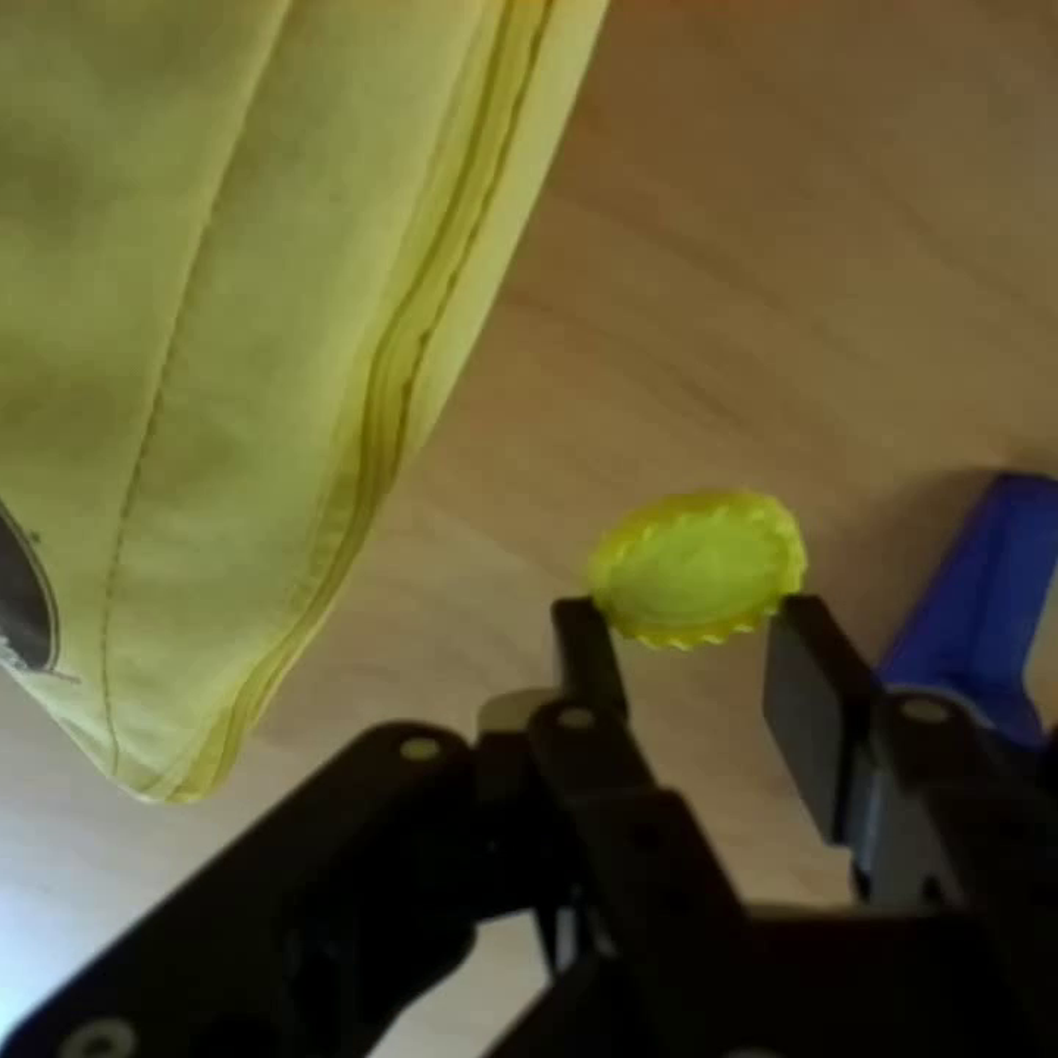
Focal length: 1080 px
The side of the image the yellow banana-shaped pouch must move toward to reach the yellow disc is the right.
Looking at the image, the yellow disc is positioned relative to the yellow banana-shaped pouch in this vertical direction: down.
